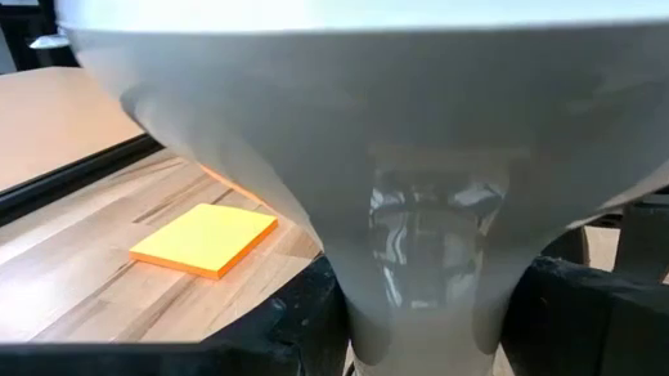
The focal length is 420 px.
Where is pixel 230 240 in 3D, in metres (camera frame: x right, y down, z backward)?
(-0.073, 0.037, -0.302)

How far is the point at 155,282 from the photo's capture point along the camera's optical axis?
272 millimetres

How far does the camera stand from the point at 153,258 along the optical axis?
288 millimetres

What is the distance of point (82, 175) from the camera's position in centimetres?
44.3

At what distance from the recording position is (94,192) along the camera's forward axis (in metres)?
0.40

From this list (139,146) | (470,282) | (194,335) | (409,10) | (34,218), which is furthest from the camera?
(139,146)

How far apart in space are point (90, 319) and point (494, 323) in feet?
0.79

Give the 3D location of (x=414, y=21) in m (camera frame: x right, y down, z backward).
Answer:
(0.008, -0.017, -0.042)

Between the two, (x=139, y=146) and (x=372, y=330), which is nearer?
(x=372, y=330)

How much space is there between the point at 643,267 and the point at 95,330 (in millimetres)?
265

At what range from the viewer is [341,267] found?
0.07 metres

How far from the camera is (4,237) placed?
33.4 centimetres

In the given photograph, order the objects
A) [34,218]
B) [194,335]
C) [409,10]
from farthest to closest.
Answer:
[34,218] → [194,335] → [409,10]

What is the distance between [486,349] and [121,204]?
0.36m

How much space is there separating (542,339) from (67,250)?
1.085 feet

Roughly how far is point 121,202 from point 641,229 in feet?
1.24

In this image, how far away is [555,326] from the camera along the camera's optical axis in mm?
69

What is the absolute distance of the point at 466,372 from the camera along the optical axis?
86 mm

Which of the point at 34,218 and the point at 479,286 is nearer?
the point at 479,286

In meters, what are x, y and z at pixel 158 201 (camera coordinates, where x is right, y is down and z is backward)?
(-0.150, 0.012, -0.372)

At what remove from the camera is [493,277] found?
6.9 centimetres

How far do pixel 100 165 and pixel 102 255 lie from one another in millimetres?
196

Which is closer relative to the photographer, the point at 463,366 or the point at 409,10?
the point at 409,10
